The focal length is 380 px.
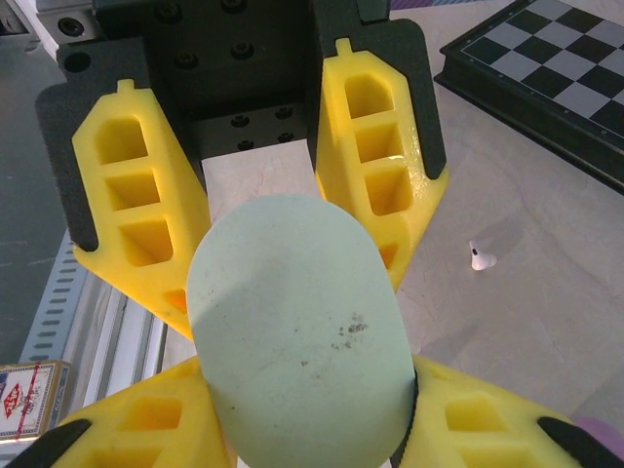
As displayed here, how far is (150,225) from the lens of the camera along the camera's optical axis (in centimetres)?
8.6

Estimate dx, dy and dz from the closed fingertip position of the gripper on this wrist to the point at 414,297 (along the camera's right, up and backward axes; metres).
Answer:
(0.095, -0.021, -0.250)

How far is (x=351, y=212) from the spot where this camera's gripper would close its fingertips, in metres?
0.042

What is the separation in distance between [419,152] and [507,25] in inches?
19.54

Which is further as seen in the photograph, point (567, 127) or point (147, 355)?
point (567, 127)

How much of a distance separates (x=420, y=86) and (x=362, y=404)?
0.234 ft

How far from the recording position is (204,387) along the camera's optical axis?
0.074 meters

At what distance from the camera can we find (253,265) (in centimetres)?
7.2

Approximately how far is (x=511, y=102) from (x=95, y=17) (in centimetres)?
43.9

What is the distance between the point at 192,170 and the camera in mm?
111

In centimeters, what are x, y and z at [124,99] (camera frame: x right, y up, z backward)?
(-4.0, 3.0, -8.4)

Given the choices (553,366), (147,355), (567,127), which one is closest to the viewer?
(553,366)

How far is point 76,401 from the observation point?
32.1cm

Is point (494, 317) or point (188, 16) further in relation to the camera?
point (494, 317)

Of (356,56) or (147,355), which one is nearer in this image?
(356,56)

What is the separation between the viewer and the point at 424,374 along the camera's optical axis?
0.079 meters

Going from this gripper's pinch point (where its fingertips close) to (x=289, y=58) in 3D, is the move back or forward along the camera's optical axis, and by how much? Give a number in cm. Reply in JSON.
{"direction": "forward", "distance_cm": 2.2}

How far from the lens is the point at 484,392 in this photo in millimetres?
71

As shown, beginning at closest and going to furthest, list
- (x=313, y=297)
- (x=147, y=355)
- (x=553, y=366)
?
(x=313, y=297) → (x=553, y=366) → (x=147, y=355)

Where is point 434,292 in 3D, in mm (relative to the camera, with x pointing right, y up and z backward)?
(114, -51, -344)

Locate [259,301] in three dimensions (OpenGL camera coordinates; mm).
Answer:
(-9, -12, -72)

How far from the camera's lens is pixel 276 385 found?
7.0cm

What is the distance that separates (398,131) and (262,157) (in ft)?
1.214

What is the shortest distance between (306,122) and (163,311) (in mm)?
81

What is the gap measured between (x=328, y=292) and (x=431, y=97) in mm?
53

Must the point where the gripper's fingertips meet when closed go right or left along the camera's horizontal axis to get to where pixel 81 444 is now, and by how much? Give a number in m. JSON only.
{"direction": "left", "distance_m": 0.036}

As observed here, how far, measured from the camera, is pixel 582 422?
276 millimetres
